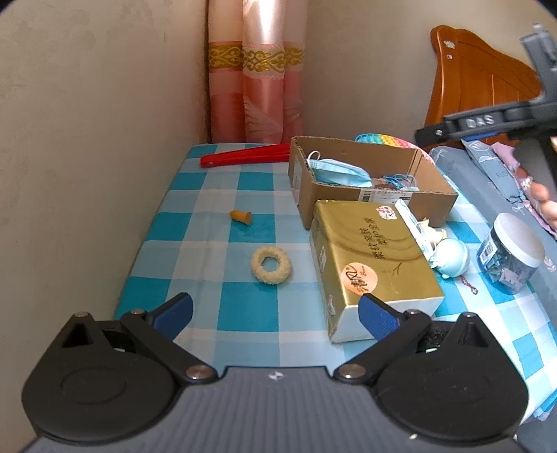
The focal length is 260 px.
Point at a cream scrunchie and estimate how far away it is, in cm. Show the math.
Position in the image: (271, 277)
Edge pixels: (251, 265), (291, 265)
Span in the image = 291 − 251 = 40 px
Real span ≈ 4.0 cm
Depth = focal length × real span / span in the image = 260 × 4.0 / 40 = 26.0 cm
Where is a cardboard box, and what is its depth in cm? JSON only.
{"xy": [436, 197], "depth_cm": 29.2}
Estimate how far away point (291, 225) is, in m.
0.32
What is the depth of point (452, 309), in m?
0.23
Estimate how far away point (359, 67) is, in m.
0.93
